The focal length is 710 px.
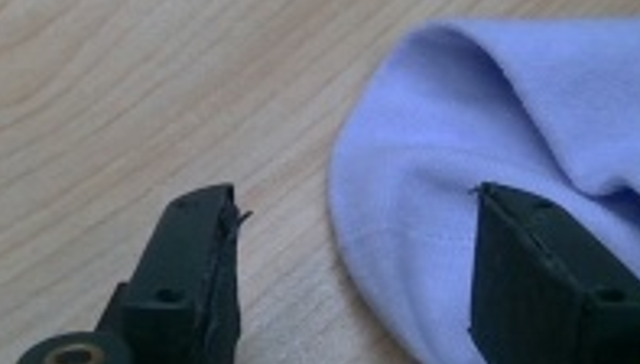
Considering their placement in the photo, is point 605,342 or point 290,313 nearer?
point 605,342

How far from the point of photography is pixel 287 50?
0.516ft

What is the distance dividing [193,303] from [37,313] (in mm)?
64

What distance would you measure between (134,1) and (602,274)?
12.4 centimetres

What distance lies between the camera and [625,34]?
146 mm

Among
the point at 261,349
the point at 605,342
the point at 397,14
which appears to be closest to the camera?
the point at 605,342

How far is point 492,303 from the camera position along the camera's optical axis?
0.307 ft

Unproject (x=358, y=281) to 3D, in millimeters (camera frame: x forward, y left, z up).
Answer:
(126, -7, -18)

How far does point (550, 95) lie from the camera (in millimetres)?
138

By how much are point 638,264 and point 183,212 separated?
3.32 inches

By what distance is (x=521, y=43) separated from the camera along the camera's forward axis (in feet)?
0.46

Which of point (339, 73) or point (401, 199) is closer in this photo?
point (401, 199)

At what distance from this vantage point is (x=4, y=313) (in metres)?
0.12

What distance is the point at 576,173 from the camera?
138mm

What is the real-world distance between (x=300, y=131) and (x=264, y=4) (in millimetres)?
36

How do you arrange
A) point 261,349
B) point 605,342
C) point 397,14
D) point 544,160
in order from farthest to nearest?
point 397,14 → point 544,160 → point 261,349 → point 605,342

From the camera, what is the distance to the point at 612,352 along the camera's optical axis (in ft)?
0.23

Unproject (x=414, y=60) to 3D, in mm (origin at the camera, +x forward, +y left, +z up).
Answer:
(152, -20, 26)

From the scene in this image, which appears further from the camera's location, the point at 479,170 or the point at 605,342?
the point at 479,170

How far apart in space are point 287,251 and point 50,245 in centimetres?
4.4

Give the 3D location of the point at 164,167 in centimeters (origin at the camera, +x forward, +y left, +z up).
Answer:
(14.0, 3.1, 0.3)

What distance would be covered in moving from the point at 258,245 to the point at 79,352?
0.07 metres

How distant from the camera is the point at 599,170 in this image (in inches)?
5.41
